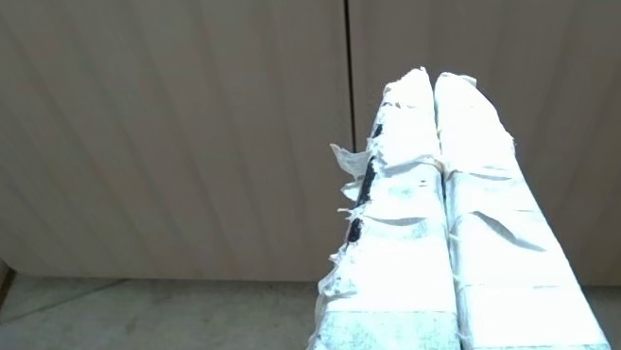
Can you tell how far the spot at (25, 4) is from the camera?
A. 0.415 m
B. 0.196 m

A. 0.415 m

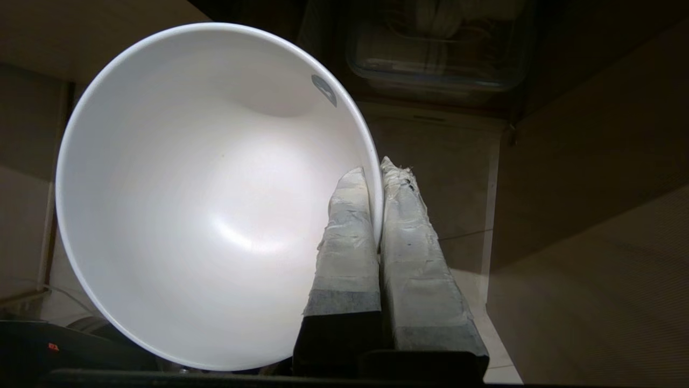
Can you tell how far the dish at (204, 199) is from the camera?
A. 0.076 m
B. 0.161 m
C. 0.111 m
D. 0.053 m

B. 0.161 m

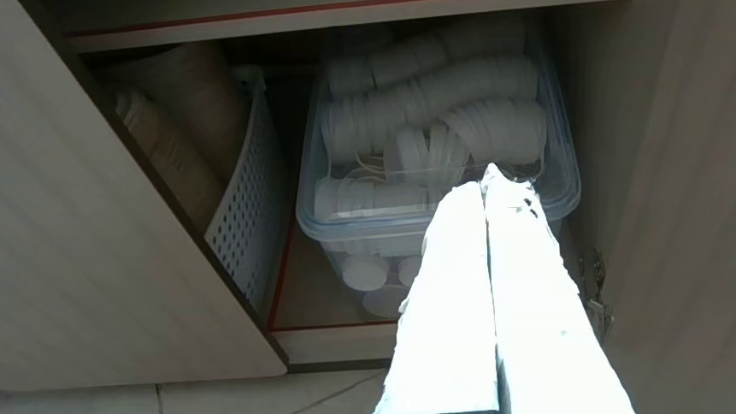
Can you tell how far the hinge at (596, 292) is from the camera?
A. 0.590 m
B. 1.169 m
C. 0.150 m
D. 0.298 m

A. 0.590 m

